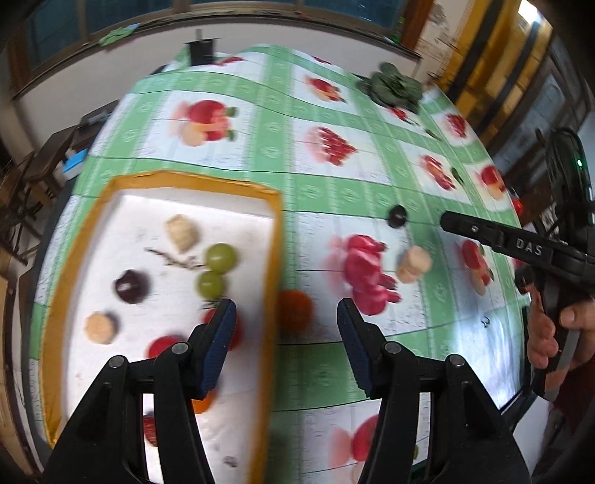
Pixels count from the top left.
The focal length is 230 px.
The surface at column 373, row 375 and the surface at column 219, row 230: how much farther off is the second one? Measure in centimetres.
15.4 centimeters
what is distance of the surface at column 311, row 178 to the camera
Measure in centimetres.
27.2 centimeters
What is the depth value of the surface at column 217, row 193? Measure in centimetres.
20.5 centimeters
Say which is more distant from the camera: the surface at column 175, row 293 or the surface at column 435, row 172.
the surface at column 435, row 172
